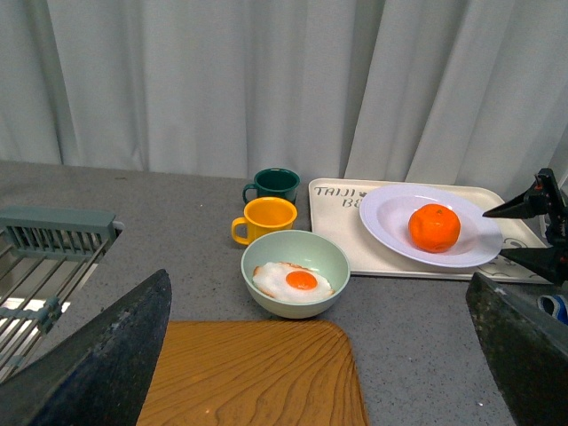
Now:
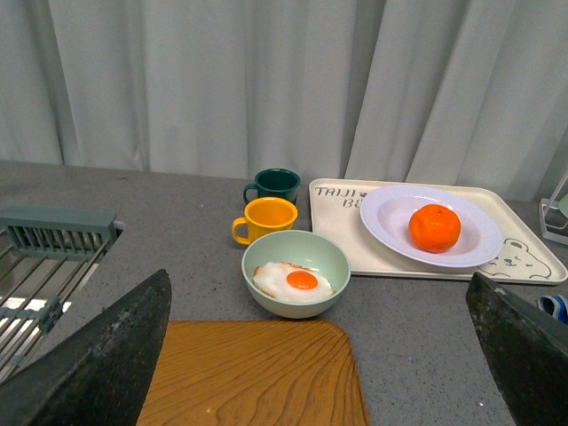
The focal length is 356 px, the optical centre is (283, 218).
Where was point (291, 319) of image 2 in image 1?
[290, 319]
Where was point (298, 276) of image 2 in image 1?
[297, 276]
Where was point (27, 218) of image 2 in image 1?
[26, 218]
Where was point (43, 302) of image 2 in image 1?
[42, 302]
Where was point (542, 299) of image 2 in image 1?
[542, 299]
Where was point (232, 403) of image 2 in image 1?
[231, 403]
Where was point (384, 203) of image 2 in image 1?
[384, 203]
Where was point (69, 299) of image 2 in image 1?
[68, 299]
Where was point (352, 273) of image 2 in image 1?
[352, 273]
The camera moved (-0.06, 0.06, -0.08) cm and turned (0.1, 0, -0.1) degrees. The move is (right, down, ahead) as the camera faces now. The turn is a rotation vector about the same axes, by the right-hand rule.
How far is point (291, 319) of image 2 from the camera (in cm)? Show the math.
Same point in image 1: (290, 319)
Lens distortion: small
With the camera's turn undone = (290, 319) rotated by (-0.1, 0, 0.1) degrees = (290, 320)
Disparity in x = 290 - 291 = -1 px, too small to triangulate
Estimated depth: about 41.7 cm
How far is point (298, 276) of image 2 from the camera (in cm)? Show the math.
Same point in image 1: (297, 276)
Lens distortion: small
With the camera's turn undone = (297, 276) rotated by (-0.1, 0, 0.1) degrees = (297, 277)
Disparity in x = 297 - 298 = -1 px, too small to triangulate
Estimated depth: about 45.9 cm
